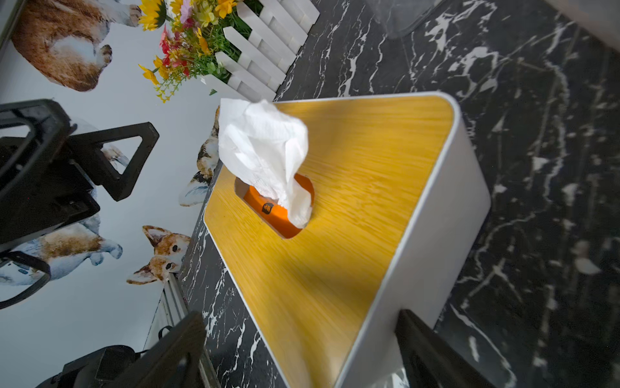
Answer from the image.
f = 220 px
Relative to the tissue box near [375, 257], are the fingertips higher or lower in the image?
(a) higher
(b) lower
(b)
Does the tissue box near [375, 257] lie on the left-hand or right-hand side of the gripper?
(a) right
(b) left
(a)
